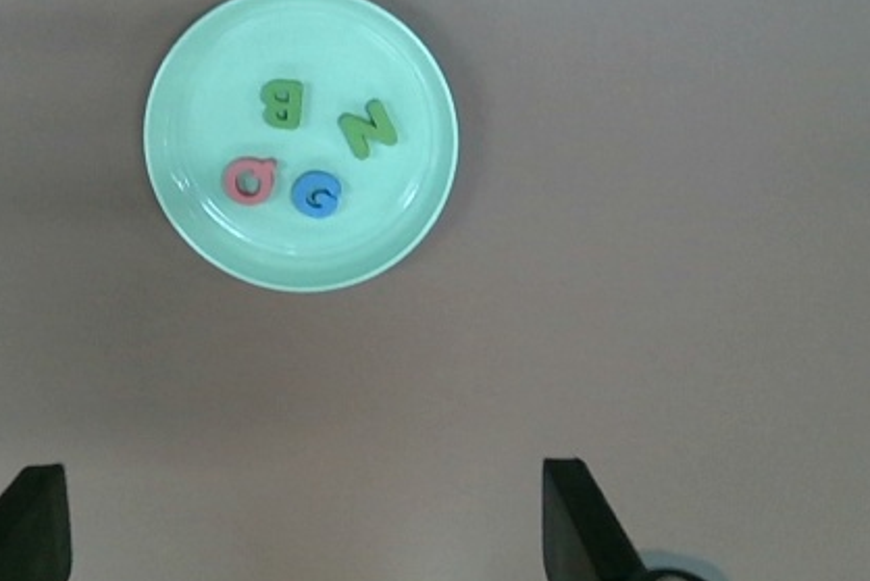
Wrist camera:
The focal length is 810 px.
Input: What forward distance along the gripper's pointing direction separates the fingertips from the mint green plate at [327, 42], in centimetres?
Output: 36.2 cm
